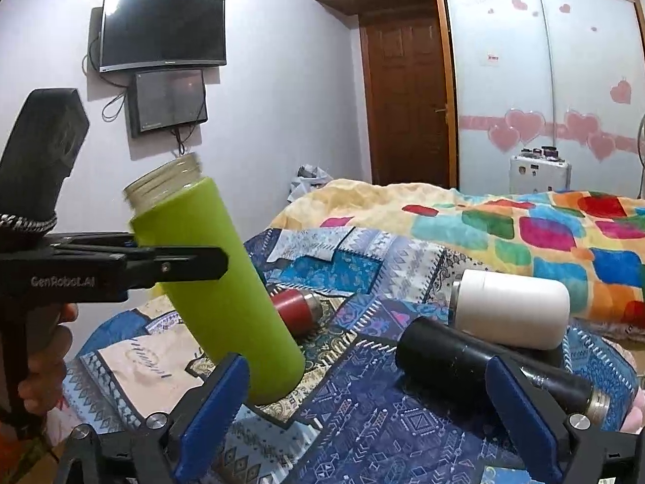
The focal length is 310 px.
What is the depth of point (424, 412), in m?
0.266
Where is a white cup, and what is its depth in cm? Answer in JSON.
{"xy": [511, 308], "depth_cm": 29.8}
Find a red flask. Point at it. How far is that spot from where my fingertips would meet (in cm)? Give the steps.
Where the fingertips would meet: at (368, 360), depth ≈ 12.9 cm
Red flask: at (296, 306), depth ≈ 37.0 cm
Ahead = object depth - fingertip depth = 37.0 - 12.9 = 24.1 cm
Right of the fingertips ≈ -8.8 cm
Down from the fingertips ≈ 0.0 cm
Straight-line distance = √(ahead² + right² + down²) = √(24.1² + (-8.8)² + 0.0²) = 25.7 cm
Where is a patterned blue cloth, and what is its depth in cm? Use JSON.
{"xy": [400, 442], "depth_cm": 23.6}
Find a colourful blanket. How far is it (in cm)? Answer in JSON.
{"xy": [547, 244], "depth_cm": 66.3}
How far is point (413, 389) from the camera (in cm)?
29.4
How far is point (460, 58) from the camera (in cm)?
162.9
